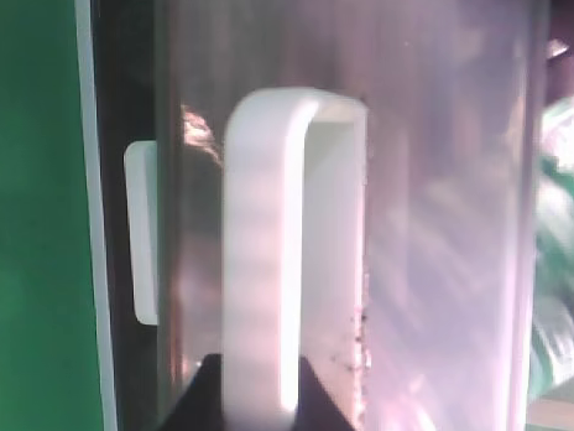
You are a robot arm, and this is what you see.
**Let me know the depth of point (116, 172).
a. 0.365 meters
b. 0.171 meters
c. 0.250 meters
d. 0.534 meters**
a.

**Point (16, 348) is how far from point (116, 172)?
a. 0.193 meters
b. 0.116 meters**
b.

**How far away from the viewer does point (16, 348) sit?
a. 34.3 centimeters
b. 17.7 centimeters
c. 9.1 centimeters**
a.

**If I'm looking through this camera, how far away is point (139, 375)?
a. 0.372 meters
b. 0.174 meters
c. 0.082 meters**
a.

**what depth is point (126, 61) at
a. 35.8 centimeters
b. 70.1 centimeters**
a.

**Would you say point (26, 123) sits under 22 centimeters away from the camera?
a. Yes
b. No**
b.

